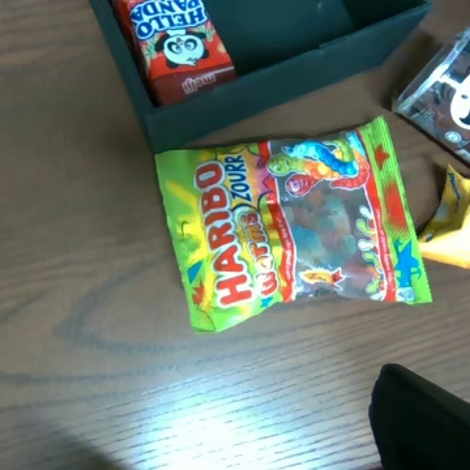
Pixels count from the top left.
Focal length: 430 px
fingertip-to-red snack packet lateral offset:
0.9 centimeters right
the red snack packet forward distance from tips along the approach axis:
24.5 centimeters
Image up/down needed from the gripper's centerline for the red snack packet:
up
